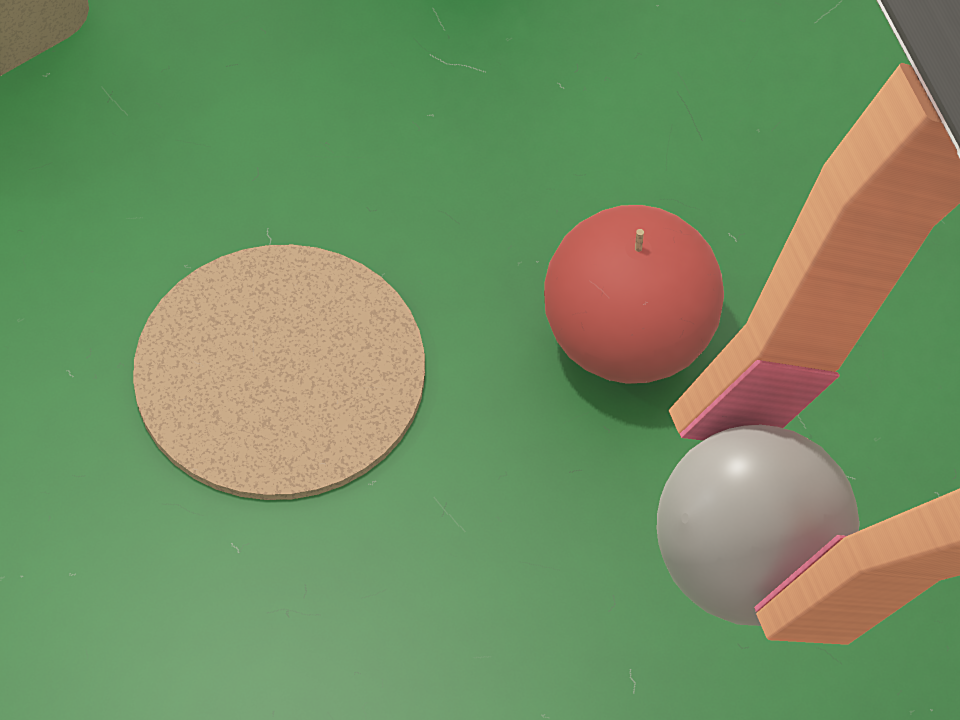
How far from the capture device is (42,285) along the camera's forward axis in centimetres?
93.3

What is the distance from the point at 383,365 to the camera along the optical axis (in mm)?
911

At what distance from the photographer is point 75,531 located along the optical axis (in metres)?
0.88

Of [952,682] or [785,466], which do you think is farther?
[952,682]

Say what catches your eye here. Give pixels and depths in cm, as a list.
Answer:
- coaster (279,372): 91.0 cm

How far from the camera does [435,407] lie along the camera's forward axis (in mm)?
907

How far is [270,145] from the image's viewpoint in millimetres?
965

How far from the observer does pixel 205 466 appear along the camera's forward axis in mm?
890

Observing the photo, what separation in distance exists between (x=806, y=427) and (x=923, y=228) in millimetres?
407

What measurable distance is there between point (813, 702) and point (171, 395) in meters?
0.24

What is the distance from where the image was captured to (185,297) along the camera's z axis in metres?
0.93

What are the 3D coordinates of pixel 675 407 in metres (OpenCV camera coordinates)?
(0.039, 0.009, 0.518)

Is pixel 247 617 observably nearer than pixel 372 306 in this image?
Yes

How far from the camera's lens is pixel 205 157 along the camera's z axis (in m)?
0.96

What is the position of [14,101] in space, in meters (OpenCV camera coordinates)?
(-0.175, -0.097, 0.975)

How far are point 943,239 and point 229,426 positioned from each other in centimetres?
26.9

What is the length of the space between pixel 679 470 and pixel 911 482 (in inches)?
15.77

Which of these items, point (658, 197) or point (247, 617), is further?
point (658, 197)
